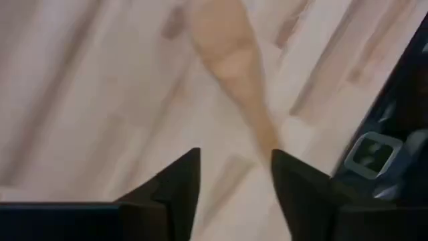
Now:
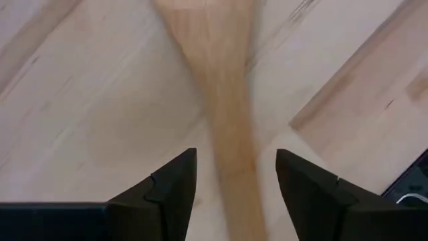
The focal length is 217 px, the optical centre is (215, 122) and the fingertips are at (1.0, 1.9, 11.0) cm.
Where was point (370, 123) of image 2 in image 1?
[333, 101]
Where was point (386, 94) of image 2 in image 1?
[338, 82]
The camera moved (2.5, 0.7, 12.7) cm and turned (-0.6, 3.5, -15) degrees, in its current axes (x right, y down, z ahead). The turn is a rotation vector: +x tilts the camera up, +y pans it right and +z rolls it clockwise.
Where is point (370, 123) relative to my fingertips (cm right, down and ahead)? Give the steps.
Same point in image 1: (333, 101)
Lens distortion: small
Corrected for the turn = (333, 101) rotated by (0.6, -3.5, 15) degrees = (318, 128)
Disparity in x = 318 − 370 = -52 px
Pixels from centre = 318 − 215 = 103 px
Depth = (focal length × move right − pixels from centre × move ahead) / disparity = (217 × 2.5 − 103 × 12.7) / (-52) = (542.5 − 1308.1) / (-52) = -765.6 / (-52) = 14.7 cm
Right of the camera = (x − centre x) × depth / focal length = (370 − 215) × 14.7 / 217 = 10.5 cm
Down from the camera = (y − centre y) × depth / focal length = (123 − 122) × 14.7 / 217 = 0.1 cm
Offset = (right, down, depth) − fingertips = (10.5, 0.1, 14.7) − (1.0, 1.9, 11.0) = (9.5, -1.8, 3.7) cm
Is that point where the fingertips would close? no
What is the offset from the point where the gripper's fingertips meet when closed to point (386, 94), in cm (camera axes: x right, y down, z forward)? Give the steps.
Same point in image 1: (338, 82)
Lens distortion: small
Corrected for the turn = (338, 82) rotated by (0.6, -3.5, 15) degrees = (327, 112)
Disparity in x = 327 − 386 = -59 px
Pixels from centre = 327 − 215 = 112 px
Depth = (focal length × move right − pixels from centre × move ahead) / disparity = (217 × 2.5 − 112 × 12.7) / (-59) = (542.5 − 1422.4) / (-59) = -879.9 / (-59) = 14.9 cm
Right of the camera ≈ 11.9 cm
Down from the camera ≈ -2.0 cm
Offset = (right, down, depth) − fingertips = (11.9, -2.0, 14.9) − (1.0, 1.9, 11.0) = (10.9, -3.9, 3.9) cm
Is that point where the fingertips would close? no
